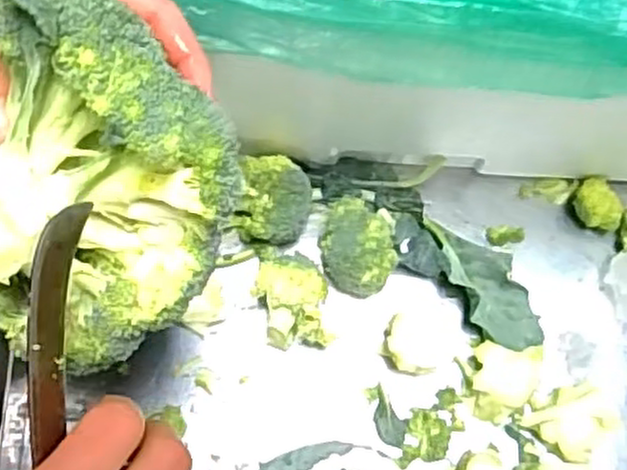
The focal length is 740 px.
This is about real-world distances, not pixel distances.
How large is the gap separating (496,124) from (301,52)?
182 mm

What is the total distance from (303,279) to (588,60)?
21.8cm

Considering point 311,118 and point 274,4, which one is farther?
point 311,118

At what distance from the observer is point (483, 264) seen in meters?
0.529

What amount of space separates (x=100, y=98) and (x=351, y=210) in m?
0.276

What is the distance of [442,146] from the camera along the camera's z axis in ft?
1.696

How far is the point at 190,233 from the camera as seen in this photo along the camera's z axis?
292 mm

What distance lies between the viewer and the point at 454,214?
556mm

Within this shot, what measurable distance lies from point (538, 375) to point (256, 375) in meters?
0.190

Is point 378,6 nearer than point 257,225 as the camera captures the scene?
Yes

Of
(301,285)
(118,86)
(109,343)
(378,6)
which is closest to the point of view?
(118,86)

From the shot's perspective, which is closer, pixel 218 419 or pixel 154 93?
pixel 154 93

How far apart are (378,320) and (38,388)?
32.9 cm

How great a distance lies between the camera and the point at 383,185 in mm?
545

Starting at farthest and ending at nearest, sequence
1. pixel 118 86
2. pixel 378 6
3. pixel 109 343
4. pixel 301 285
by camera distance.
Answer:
pixel 301 285
pixel 378 6
pixel 109 343
pixel 118 86

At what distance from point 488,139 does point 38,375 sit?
362mm

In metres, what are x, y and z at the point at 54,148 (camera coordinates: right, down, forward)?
(-0.093, -0.031, 0.261)

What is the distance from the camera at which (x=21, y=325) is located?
29.4 centimetres

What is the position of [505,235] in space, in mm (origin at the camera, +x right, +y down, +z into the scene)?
(137, 1, 546)

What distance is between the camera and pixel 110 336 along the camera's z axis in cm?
27.8

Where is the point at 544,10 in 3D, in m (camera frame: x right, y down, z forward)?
(0.098, -0.095, 0.326)

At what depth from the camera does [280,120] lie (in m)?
0.502

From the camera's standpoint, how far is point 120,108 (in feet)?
0.804
